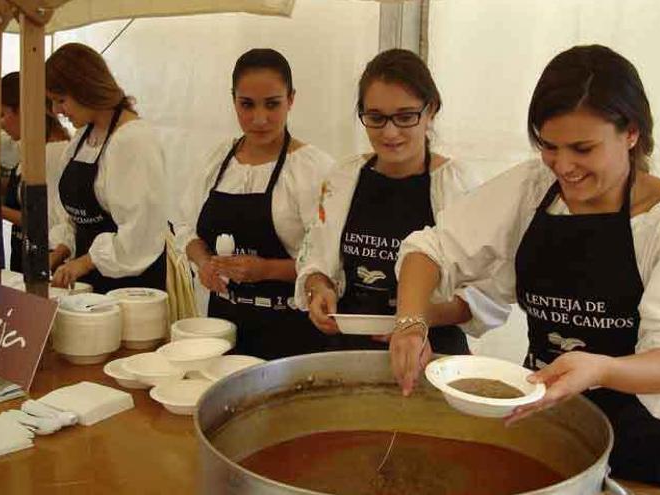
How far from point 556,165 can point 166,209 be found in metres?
1.98

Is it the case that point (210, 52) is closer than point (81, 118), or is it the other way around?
point (81, 118)

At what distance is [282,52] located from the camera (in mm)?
3662

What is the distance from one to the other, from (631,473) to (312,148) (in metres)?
1.53

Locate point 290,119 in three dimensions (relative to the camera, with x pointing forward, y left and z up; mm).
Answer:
(3686, 187, 606)

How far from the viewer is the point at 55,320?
2022 mm

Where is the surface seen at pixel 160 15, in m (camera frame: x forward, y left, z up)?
(3.60, 0.78, 1.07)

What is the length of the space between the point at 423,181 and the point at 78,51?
1.53 meters

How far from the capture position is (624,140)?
148cm

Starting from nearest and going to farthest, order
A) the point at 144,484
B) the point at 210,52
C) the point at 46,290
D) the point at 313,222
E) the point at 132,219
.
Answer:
the point at 144,484, the point at 46,290, the point at 313,222, the point at 132,219, the point at 210,52

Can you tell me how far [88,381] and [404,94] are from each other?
3.64 ft

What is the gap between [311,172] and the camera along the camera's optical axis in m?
2.59

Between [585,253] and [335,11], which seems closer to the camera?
[585,253]

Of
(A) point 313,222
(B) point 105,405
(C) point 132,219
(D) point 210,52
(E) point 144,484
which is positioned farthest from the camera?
(D) point 210,52

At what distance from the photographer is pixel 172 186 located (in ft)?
13.4

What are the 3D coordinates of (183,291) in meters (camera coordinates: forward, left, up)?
(2.92, 0.55, -0.16)

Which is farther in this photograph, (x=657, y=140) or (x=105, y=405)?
(x=657, y=140)

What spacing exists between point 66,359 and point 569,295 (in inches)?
50.4

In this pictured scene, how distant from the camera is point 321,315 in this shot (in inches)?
78.9

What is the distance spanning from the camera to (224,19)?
3.90 meters

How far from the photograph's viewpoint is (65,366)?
2.01m

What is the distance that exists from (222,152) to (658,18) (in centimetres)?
151

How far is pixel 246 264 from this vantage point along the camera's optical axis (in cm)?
249
